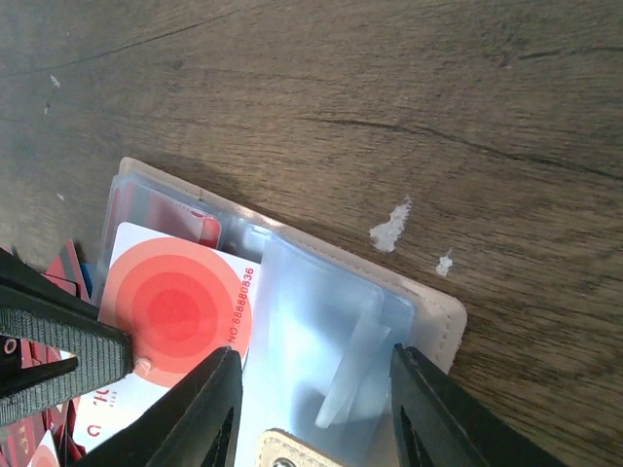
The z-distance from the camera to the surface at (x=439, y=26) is 4 in.
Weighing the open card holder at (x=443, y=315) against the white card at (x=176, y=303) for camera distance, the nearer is the open card holder.
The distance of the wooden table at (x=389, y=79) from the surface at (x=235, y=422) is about 4 in.
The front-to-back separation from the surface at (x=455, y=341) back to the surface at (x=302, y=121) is 1 in.
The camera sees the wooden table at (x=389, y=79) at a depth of 4 in.
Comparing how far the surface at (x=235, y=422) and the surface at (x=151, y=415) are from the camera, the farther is the surface at (x=235, y=422).
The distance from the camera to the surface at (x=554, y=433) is 3 in.
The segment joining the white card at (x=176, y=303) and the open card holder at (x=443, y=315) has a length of 3 in.
